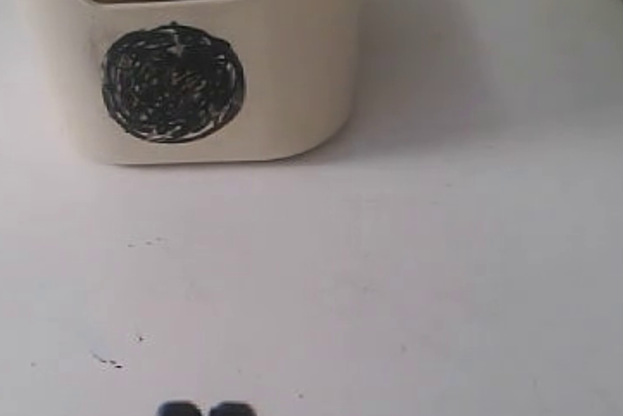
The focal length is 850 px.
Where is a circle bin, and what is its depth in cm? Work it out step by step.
Location: (187, 7)
Edges: (19, 12), (358, 12)
Size in pixels = 358 - 19 = 339 px
Actual size ~ 15.5 cm
Depth = focal length * actual size / size in pixels = 850 * 15.5 / 339 = 38.9 cm
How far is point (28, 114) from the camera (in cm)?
49.1
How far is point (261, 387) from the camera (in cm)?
31.2
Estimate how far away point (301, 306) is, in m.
0.345
